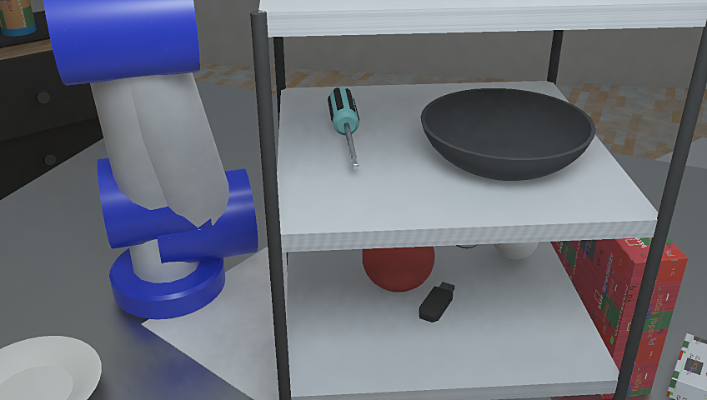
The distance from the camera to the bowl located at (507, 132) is 23.2 in.
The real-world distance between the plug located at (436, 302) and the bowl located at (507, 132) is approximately 6.2 in.
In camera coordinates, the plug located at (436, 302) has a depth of 24.7 in.
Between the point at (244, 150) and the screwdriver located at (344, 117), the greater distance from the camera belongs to the point at (244, 150).
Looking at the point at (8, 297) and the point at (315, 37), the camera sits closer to the point at (8, 297).
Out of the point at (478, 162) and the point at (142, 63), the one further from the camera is the point at (142, 63).
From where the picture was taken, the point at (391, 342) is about 23.6 in away.
